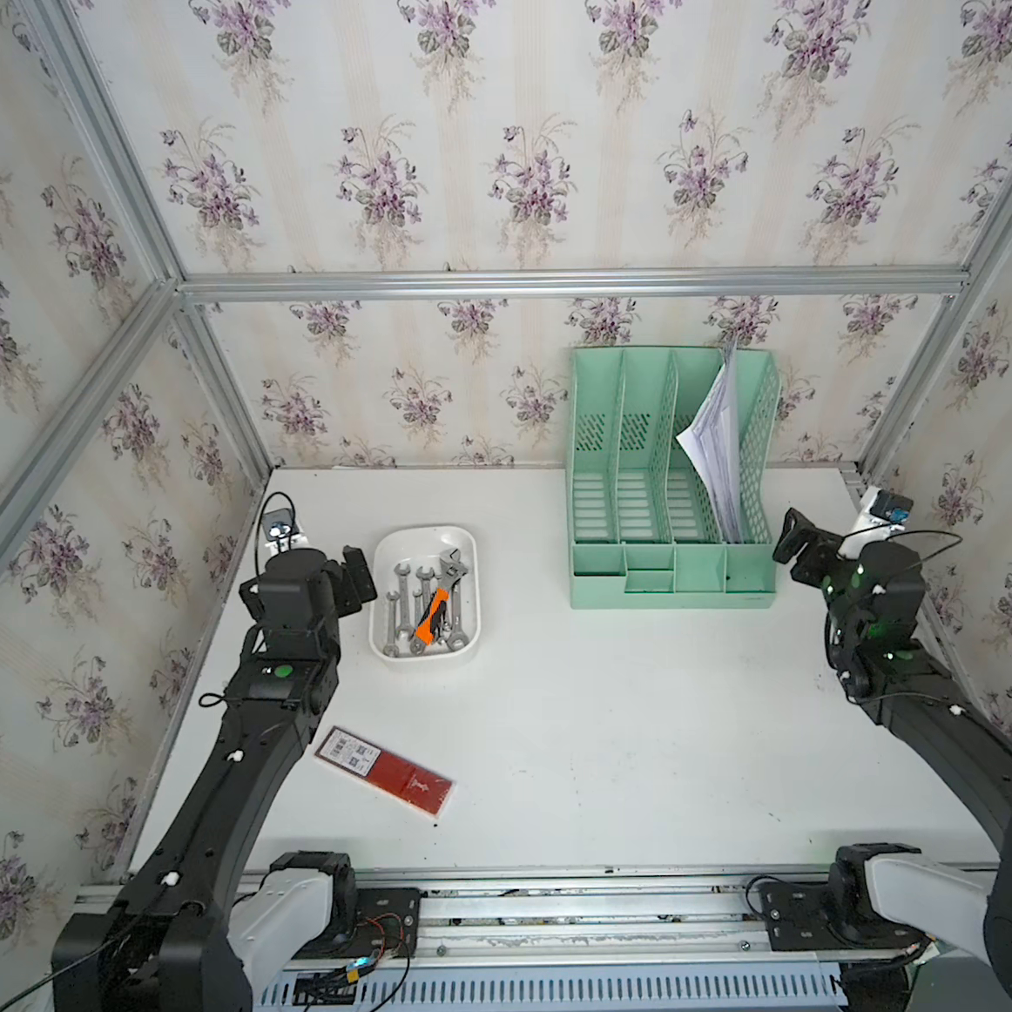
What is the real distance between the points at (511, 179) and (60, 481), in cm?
67.9
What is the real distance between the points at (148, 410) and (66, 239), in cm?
24.0
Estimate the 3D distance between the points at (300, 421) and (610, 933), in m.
0.965
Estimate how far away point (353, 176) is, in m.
0.873
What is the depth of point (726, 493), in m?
0.990
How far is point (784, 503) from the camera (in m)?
1.188
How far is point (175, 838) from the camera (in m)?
0.443
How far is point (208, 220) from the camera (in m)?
0.902
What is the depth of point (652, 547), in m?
1.001
